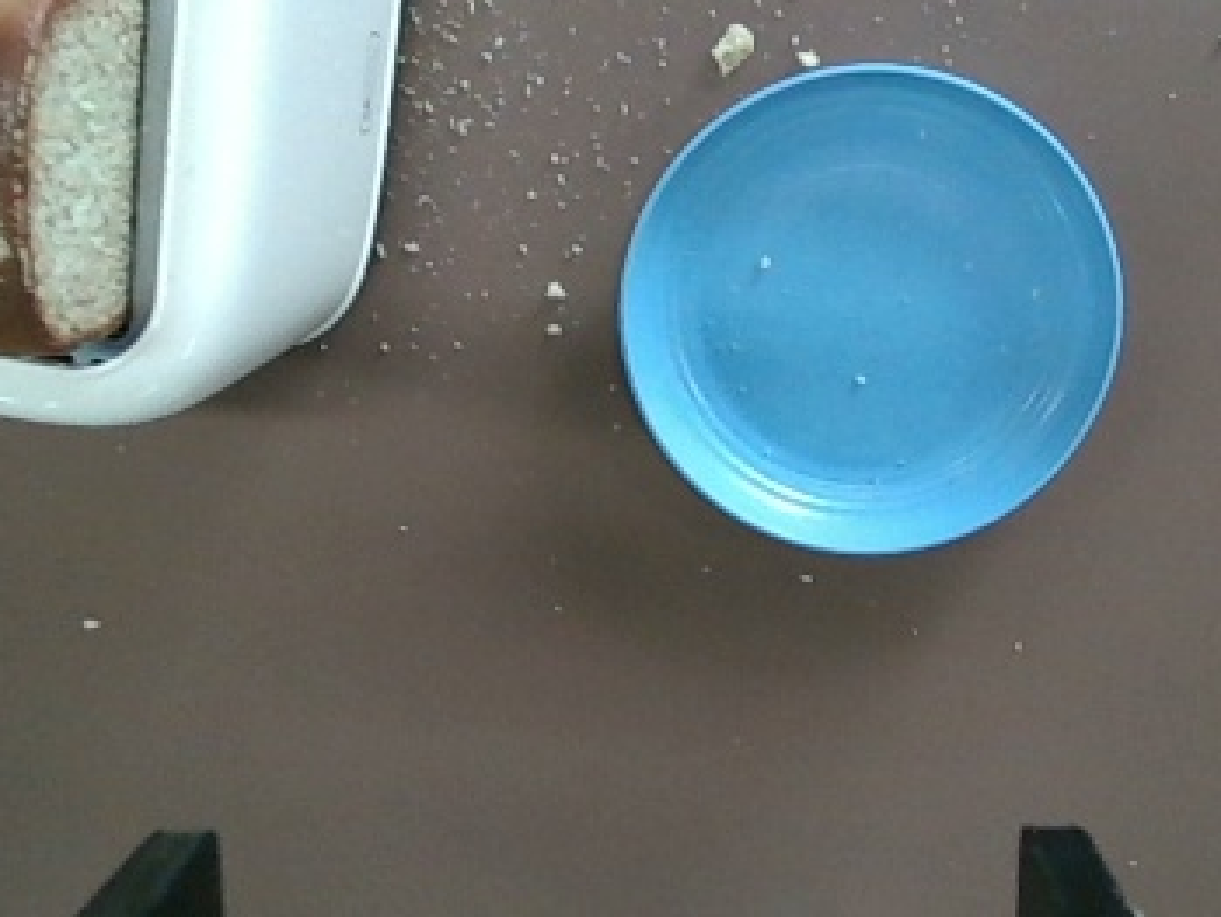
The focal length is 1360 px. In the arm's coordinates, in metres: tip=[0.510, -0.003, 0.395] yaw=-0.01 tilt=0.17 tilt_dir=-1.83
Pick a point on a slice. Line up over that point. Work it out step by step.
Slice: at (50, 36)
Where the gripper would land: (724, 254)
Gap right in the image: about -0.156 m
Gap up in the image: about 0.095 m
Image right, in the arm's axes = (cos(yaw), sin(yaw)) = (cos(-0.01), sin(-0.01)) = (1.000, -0.010)
Image up, in the arm's axes = (-sin(yaw), cos(yaw)) = (0.010, 1.000)
Move = gap right * image right + gap up * image up = -0.156 * (1.000, -0.010) + 0.095 * (0.010, 1.000) = (-0.155, 0.097) m
Goal = tip + move = (0.510, -0.003) + (-0.155, 0.097) = (0.355, 0.094) m
Length of the move = sqrt((-0.155)^2 + 0.097^2) = 0.183 m
Already lined up (within 0.02 m)? 0.183 >= 0.02, so no
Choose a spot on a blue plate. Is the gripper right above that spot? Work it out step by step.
Blue plate: at (873, 287)
Where the gripper would land: (724, 254)
Gap right in the image: about 0.060 m
Gap up in the image: about -0.013 m
Image right, in the arm's axes = (cos(yaw), sin(yaw)) = (cos(-0.01), sin(-0.01)) = (1.000, -0.010)
Image up, in the arm's axes = (-sin(yaw), cos(yaw)) = (0.010, 1.000)
Move = gap right * image right + gap up * image up = 0.060 * (1.000, -0.010) + (-0.013) * (0.010, 1.000) = (0.060, -0.014) m
Goal = tip + move = (0.510, -0.003) + (0.060, -0.014) = (0.570, -0.017) m
Length of the move = sqrt(0.060^2 + (-0.014)^2) = 0.062 m
Lined up (within 0.02 m)? 0.062 >= 0.02, so no
